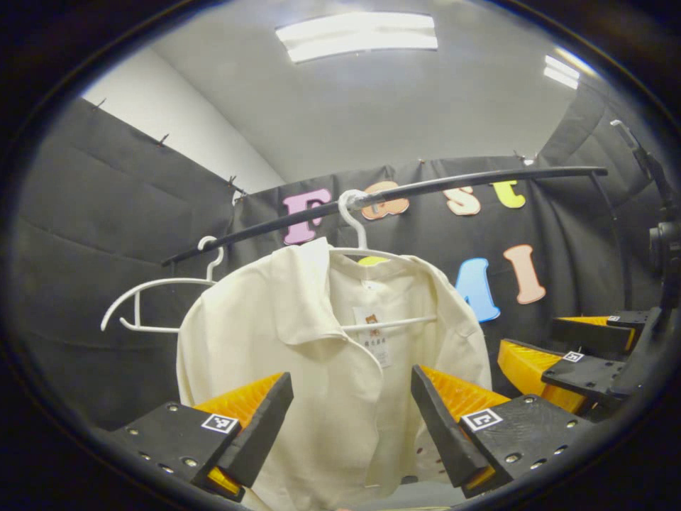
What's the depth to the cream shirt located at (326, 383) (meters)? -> 0.189 meters
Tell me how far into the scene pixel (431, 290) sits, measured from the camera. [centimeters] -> 29.1 centimeters
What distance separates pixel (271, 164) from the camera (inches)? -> 99.2 inches
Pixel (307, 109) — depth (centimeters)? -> 178.2 centimeters
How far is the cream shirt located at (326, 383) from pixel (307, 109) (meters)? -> 2.399 meters
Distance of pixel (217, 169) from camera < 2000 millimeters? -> yes
